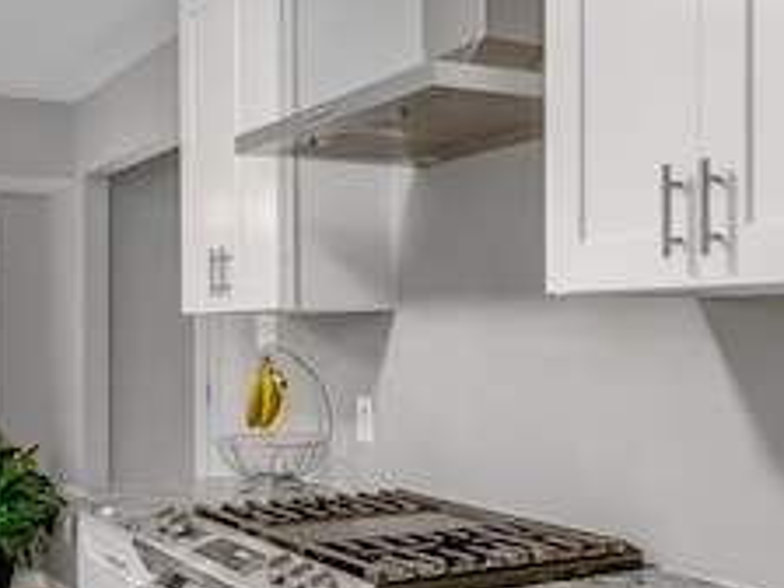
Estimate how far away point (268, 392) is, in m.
3.049
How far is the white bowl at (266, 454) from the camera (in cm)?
293.8
